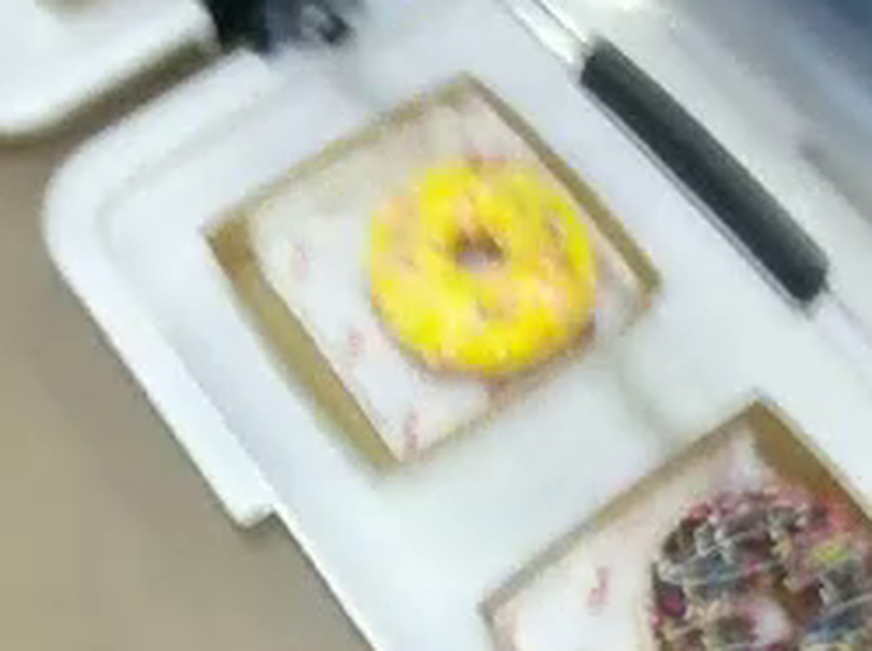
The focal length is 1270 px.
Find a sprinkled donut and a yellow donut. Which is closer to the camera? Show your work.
Sprinkled donut: at (768, 582), depth ≈ 42.3 cm
Yellow donut: at (481, 250), depth ≈ 49.8 cm
Comparison: 42.3 < 49.8
Answer: sprinkled donut
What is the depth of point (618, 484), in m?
0.48
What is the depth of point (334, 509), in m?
0.49
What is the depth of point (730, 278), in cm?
51.4
